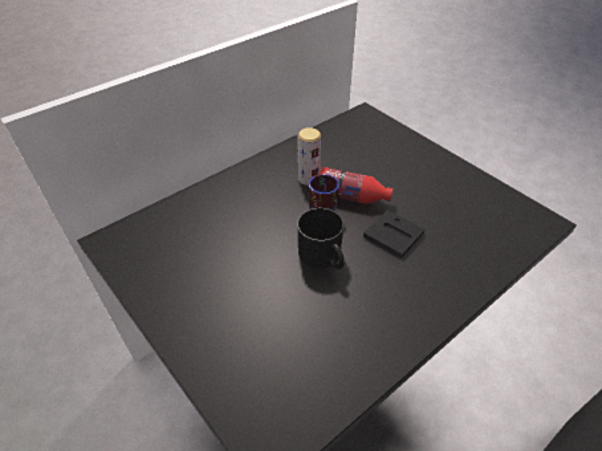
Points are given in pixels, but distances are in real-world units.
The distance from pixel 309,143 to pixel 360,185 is 5.8 inches.
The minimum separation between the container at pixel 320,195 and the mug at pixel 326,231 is 1.8 inches.
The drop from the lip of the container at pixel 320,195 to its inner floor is 3.2 inches.
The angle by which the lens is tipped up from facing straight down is 45 degrees.
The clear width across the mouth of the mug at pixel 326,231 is 3.5 inches.
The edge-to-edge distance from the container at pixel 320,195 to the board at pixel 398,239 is 3.4 inches.
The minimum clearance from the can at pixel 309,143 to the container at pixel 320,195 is 2.4 inches.
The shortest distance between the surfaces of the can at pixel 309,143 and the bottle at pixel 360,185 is 0.4 inches.
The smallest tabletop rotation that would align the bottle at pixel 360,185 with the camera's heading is 72 degrees.
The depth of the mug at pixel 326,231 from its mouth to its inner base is 3.2 inches.
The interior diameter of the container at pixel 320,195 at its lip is 2.4 inches.
